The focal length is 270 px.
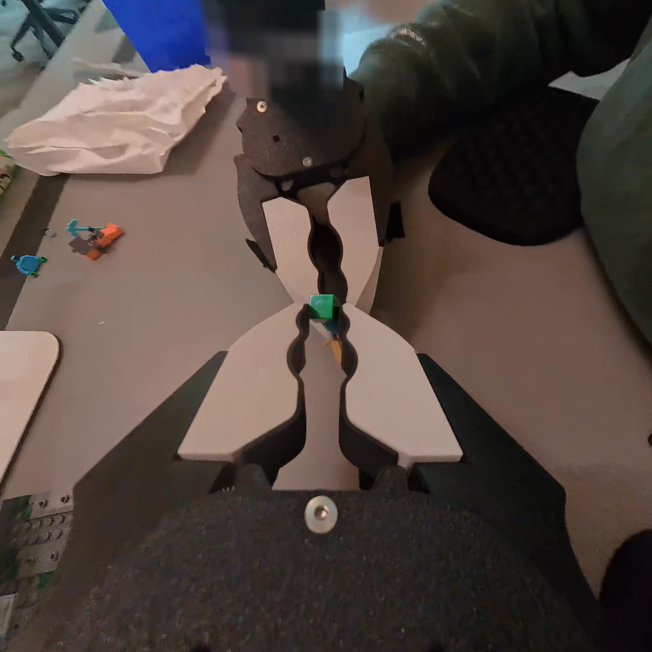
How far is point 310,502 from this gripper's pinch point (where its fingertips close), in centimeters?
10.2

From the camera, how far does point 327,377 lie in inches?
8.17

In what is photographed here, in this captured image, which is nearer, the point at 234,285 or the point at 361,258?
the point at 361,258

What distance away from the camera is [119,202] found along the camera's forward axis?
32.3 cm

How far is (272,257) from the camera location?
164mm

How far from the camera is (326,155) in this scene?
15.4 cm

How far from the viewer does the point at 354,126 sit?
5.96 inches

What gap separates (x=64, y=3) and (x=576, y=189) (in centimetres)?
477.2

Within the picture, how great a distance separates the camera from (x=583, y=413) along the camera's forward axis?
0.573ft

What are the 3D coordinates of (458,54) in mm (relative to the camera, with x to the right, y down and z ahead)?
(112, -229, 230)

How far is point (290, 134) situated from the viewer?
156 mm

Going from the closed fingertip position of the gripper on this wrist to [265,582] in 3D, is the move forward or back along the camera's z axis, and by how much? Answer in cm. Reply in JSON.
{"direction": "back", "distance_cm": 10.3}

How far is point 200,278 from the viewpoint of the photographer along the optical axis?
0.261 meters

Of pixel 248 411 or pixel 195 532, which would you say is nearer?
pixel 195 532

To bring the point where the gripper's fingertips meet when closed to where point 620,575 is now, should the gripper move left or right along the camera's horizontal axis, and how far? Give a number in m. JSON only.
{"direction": "right", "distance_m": 0.150}

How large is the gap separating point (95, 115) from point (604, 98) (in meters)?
0.481

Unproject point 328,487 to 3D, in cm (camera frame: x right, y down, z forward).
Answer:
(0.2, 10.6, 17.9)

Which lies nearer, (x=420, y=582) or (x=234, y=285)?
(x=420, y=582)

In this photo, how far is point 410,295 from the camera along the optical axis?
0.224 metres

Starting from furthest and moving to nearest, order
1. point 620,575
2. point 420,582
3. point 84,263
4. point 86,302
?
point 84,263, point 86,302, point 620,575, point 420,582

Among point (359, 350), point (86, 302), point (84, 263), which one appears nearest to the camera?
point (359, 350)

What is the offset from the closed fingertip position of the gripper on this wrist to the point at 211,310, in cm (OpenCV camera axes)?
(-10.2, -0.5, 10.2)

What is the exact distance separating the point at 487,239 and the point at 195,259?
0.889 feet

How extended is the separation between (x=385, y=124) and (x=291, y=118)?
0.129 metres

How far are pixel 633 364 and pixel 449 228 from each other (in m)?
0.160

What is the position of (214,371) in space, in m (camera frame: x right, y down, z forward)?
(-0.035, 0.014, 0.085)

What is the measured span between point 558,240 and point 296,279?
22.1cm
